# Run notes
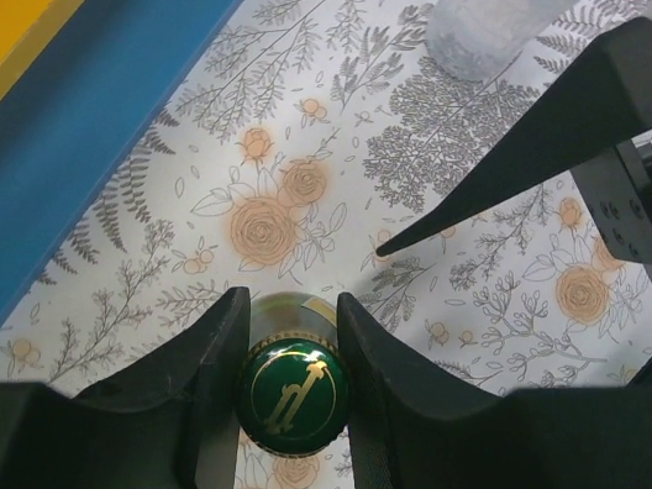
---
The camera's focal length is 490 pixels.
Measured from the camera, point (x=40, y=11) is 15 cm away.
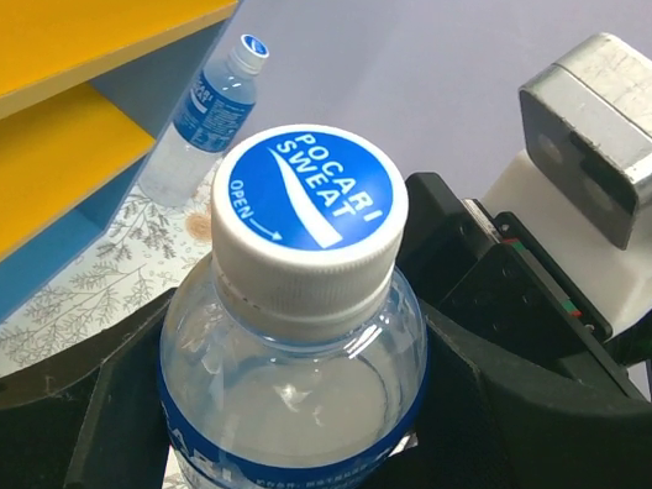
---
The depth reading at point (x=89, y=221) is 45 cm.
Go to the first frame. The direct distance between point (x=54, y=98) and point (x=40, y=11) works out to 14 cm.
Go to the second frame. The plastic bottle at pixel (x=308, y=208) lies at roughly 7 cm from the camera.
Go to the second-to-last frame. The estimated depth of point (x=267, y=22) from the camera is 32 cm.
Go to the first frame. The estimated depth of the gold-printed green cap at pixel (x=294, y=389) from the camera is 10 cm.
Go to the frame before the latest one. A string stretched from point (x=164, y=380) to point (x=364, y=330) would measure 5 cm.
